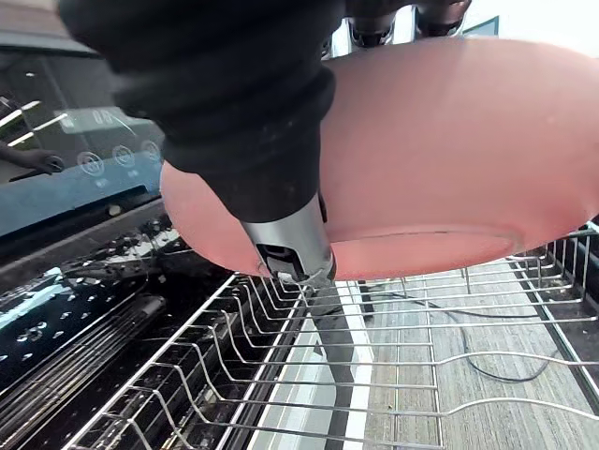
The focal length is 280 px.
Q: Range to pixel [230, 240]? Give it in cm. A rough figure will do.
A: 13
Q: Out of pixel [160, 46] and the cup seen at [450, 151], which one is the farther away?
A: cup seen at [450, 151]
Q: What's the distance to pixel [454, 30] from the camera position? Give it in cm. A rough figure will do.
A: 11
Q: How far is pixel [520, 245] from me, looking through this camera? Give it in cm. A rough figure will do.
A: 12
